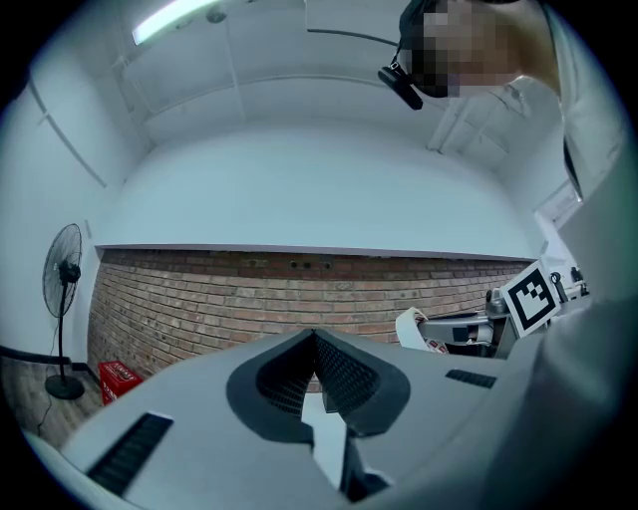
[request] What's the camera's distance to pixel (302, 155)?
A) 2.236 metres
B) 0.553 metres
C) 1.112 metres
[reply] C) 1.112 metres
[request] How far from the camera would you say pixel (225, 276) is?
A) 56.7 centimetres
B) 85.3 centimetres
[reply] B) 85.3 centimetres
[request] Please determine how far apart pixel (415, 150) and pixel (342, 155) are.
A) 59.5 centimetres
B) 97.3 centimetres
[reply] B) 97.3 centimetres
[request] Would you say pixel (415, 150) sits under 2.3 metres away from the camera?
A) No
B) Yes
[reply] B) Yes
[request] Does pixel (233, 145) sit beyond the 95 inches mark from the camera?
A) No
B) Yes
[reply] A) No
